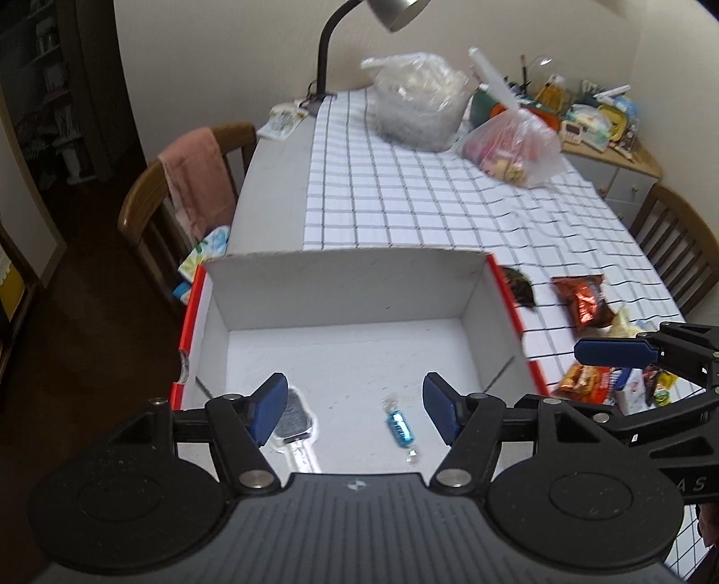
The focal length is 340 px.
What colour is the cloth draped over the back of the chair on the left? The cloth is pink.
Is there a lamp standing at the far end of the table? Yes, there is
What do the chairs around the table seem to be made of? Wood
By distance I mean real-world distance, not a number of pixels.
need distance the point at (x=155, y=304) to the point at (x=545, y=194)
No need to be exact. ~1.43 metres
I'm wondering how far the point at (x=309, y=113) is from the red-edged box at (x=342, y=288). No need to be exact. ~0.64 metres
